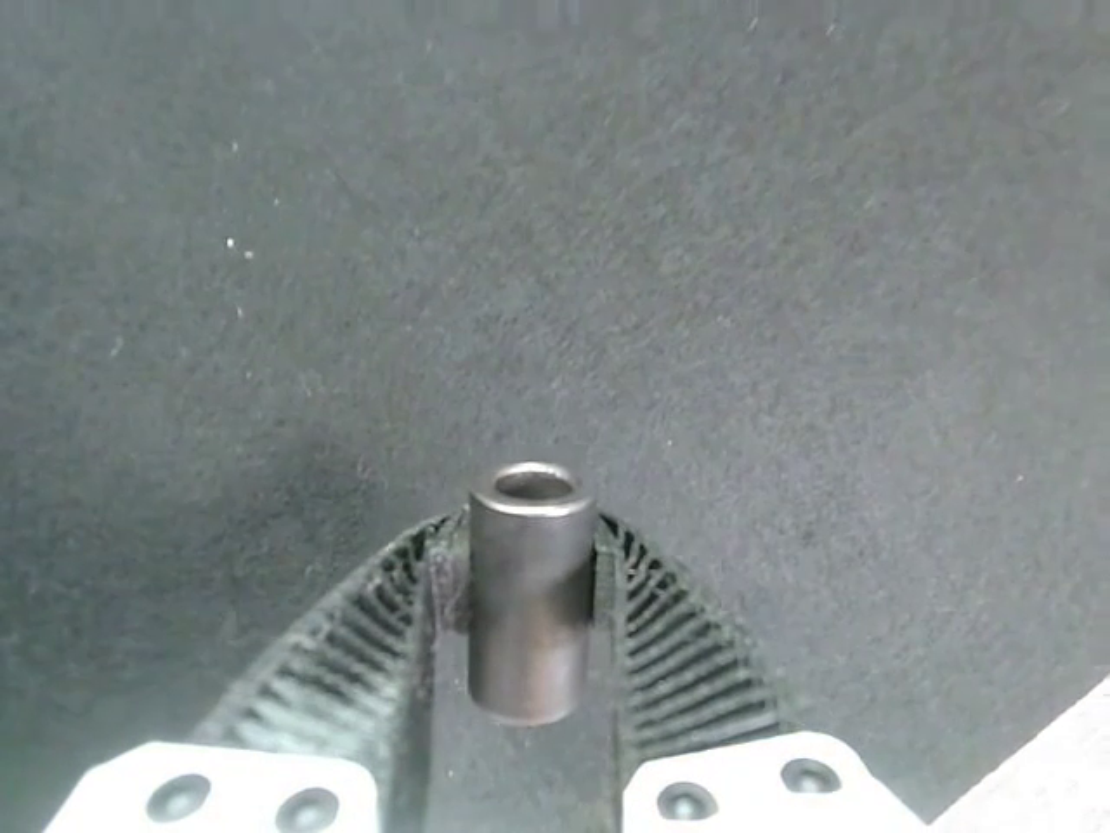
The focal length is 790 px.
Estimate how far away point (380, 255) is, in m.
0.17
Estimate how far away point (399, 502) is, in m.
0.17
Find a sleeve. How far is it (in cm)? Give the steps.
Location: (529, 611)
Opposite edges: (469, 590), (592, 597)
Size in the image = sqrt((592 - 469)^2 + (597 - 590)^2) = 123 px
Actual size ≈ 1.9 cm
Depth = focal length * actual size / size in the image = 790 * 1.9 / 123 = 12.2 cm
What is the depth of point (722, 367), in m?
0.19
